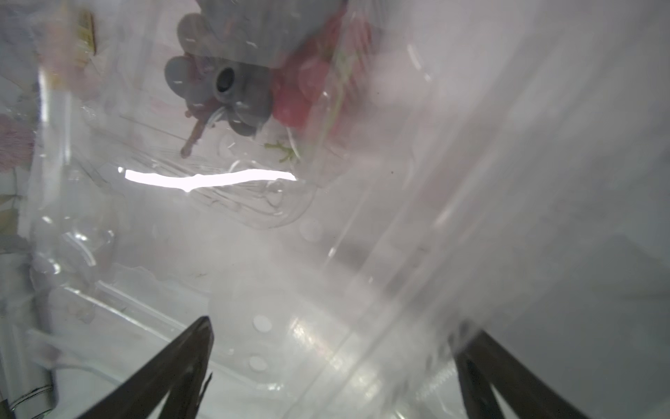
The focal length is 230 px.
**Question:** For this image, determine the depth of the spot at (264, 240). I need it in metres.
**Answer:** 0.158 m

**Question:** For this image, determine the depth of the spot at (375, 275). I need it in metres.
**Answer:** 0.127 m

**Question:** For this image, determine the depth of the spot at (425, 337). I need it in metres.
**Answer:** 0.114 m

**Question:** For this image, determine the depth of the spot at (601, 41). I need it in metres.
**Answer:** 0.095 m

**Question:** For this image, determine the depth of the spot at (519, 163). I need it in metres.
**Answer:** 0.103 m

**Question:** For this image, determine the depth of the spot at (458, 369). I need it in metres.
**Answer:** 0.091 m

